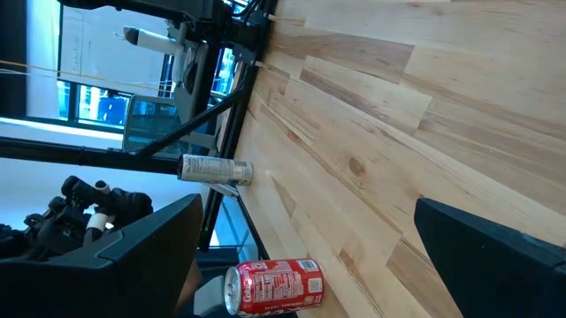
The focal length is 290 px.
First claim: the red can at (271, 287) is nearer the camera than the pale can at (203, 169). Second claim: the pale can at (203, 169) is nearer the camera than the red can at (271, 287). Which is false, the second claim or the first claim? the second claim
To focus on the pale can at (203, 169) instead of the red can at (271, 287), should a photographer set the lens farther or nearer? farther
